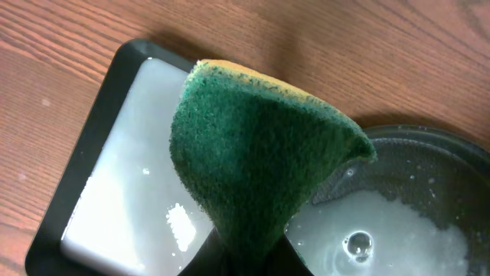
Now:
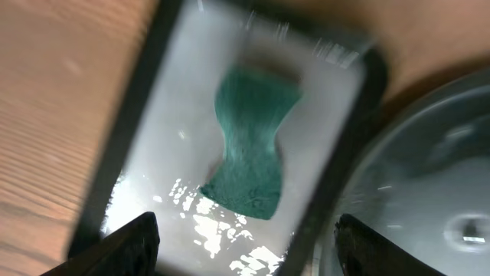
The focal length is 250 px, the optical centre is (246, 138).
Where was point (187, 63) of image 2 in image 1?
[141, 107]
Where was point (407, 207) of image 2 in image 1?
[311, 230]
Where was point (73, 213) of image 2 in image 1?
[36, 223]
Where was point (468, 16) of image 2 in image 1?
[360, 86]
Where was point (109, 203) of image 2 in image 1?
[70, 216]
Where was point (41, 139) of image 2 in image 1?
[14, 160]
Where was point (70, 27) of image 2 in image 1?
[47, 71]
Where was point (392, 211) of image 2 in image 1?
[299, 233]
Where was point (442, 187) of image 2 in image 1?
[338, 216]
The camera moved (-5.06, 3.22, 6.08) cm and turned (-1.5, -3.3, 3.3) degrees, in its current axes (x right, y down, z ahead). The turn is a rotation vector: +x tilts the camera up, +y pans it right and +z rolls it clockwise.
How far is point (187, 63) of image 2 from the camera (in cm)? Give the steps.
In image 1: (141, 107)
Lens distortion: small
Without the rotation = (141, 107) rotated by (1.5, 3.3, -3.3) degrees = (155, 107)
Shift in y = 107 - 63 = 44 px
Pixels from centre = 107 - 138 = -31 px
Depth = (focal length * move down - pixels from centre * move ahead) / shift = (250 * 3.22 - (-31) * 6.08) / 44 = (805 - (-188.48)) / 44 = 993.48 / 44 = 22.6 cm
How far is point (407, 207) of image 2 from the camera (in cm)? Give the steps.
In image 1: (311, 230)
Lens distortion: small
Without the rotation = (311, 230) rotated by (1.5, 3.3, -3.3) degrees = (331, 220)
Shift in x = 331 - 407 = -76 px
Pixels from centre = 331 - 246 = 85 px
Depth = (focal length * move right - pixels from centre * move ahead) / shift = (250 * (-5.06) - 85 * 6.08) / (-76) = (-1265 - 516.8) / (-76) = -1781.8 / (-76) = 23.4 cm
